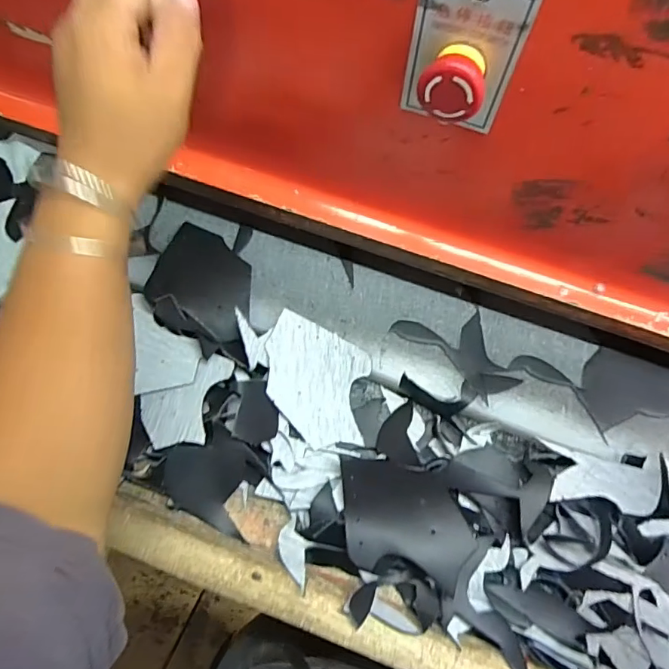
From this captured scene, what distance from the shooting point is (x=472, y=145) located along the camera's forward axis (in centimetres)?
36.1

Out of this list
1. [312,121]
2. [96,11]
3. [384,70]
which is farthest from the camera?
[312,121]

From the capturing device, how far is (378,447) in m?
0.47

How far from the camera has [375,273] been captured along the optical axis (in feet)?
1.67

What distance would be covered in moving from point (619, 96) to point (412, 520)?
32.1 cm

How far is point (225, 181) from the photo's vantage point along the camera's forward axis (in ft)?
1.56

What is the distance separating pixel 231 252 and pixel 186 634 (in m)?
1.06

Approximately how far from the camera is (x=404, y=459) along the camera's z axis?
0.46 meters

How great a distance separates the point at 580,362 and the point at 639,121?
24.0cm

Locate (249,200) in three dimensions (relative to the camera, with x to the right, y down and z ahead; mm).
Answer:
(-81, -124, 477)

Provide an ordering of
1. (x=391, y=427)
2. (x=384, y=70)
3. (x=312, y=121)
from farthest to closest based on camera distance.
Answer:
(x=391, y=427), (x=312, y=121), (x=384, y=70)

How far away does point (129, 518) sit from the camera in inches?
15.75

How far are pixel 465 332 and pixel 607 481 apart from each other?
0.18 meters

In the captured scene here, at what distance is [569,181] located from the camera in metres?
0.35

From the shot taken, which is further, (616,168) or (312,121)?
(312,121)

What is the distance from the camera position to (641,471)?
428 mm

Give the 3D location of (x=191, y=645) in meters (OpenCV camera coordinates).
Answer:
(-0.345, 0.752, 1.116)

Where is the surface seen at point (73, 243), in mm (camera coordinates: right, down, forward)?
(-145, -49, 274)

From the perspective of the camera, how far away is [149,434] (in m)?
0.44

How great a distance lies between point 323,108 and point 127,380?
0.27 m

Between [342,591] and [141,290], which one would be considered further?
[141,290]

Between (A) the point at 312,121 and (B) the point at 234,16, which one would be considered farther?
(A) the point at 312,121

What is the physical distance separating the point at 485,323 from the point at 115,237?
0.35m
